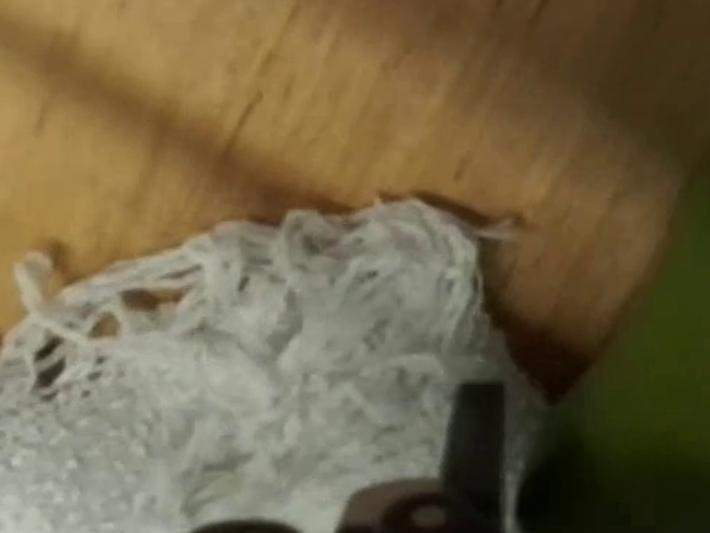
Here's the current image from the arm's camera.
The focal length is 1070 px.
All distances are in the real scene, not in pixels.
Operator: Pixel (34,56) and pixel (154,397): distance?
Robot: The distance is about 6 cm.
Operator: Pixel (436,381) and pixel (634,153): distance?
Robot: The distance is about 5 cm.
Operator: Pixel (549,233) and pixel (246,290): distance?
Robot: The distance is about 5 cm.
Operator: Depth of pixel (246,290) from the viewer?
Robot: Close to 18 cm.
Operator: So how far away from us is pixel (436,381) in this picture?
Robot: 17 cm, roughly.
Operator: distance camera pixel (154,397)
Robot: Pixel (154,397) sits about 19 cm away.
